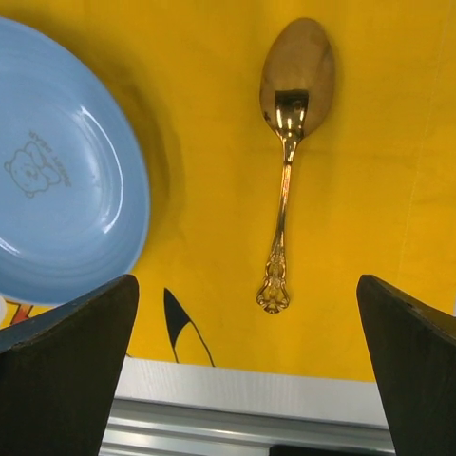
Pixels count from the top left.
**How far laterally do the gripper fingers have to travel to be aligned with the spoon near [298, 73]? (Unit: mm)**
29 mm to the right

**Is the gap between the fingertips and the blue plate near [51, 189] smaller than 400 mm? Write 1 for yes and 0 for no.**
1

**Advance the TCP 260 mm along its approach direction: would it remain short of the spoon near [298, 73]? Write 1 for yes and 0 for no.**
0

